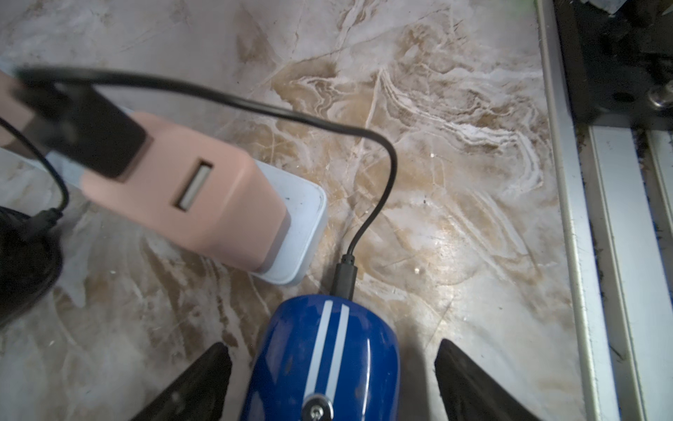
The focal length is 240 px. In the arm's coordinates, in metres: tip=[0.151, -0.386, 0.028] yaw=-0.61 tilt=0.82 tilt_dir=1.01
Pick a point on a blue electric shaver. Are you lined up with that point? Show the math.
Blue electric shaver: pixel (325, 363)
Going straight down, the gripper lands at: (332, 352)
Gap right in the image: about -0.002 m
Gap up in the image: about 0.000 m
Image right, in the arm's axes = (cos(yaw), sin(yaw)) = (cos(-0.61), sin(-0.61)) = (0.820, -0.573)
Image up, in the arm's axes = (-sin(yaw), cos(yaw)) = (0.573, 0.820)
Move = gap right * image right + gap up * image up = -0.002 * (0.820, -0.573) + 0.000 * (0.573, 0.820) = (-0.002, 0.001) m
Goal = tip + move = (0.151, -0.386) + (-0.002, 0.001) = (0.149, -0.385) m
Distance to move = sqrt((-0.002)^2 + 0.001^2) = 0.002 m
Lined up (within 0.02 m)? 0.002 < 0.02, so yes
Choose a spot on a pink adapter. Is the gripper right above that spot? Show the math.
Pink adapter: pixel (190, 197)
Going straight down, the gripper lands at: (332, 352)
Gap right in the image: about -0.030 m
Gap up in the image: about 0.038 m
Image right, in the arm's axes = (cos(yaw), sin(yaw)) = (cos(-0.61), sin(-0.61)) = (0.820, -0.573)
Image up, in the arm's axes = (-sin(yaw), cos(yaw)) = (0.573, 0.820)
Move = gap right * image right + gap up * image up = -0.030 * (0.820, -0.573) + 0.038 * (0.573, 0.820) = (-0.003, 0.048) m
Goal = tip + move = (0.151, -0.386) + (-0.003, 0.048) = (0.148, -0.338) m
Distance to move = sqrt((-0.003)^2 + 0.048^2) = 0.048 m
Lined up (within 0.02 m)? 0.048 >= 0.02, so no
